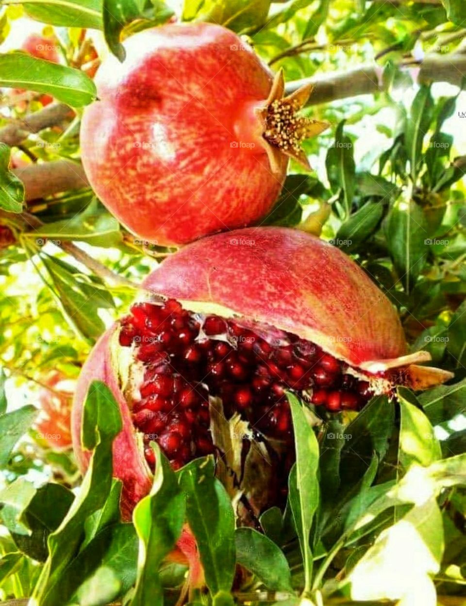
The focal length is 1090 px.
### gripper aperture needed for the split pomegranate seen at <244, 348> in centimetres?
11.0 centimetres

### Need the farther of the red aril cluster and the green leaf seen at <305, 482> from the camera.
The red aril cluster

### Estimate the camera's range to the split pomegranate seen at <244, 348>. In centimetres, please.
38.3 centimetres

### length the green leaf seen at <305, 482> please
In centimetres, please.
5.5 centimetres

